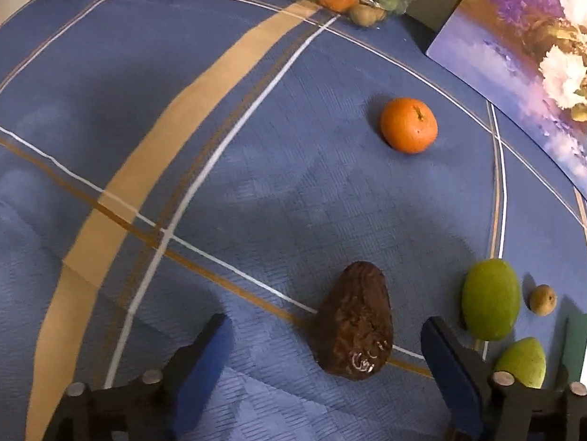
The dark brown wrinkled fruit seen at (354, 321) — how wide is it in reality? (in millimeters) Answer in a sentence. The physical width of the dark brown wrinkled fruit seen at (354, 321) comes out to 37mm.
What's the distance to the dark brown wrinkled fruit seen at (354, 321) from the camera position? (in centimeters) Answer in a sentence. From the lens, the dark brown wrinkled fruit seen at (354, 321) is about 11.4cm away.
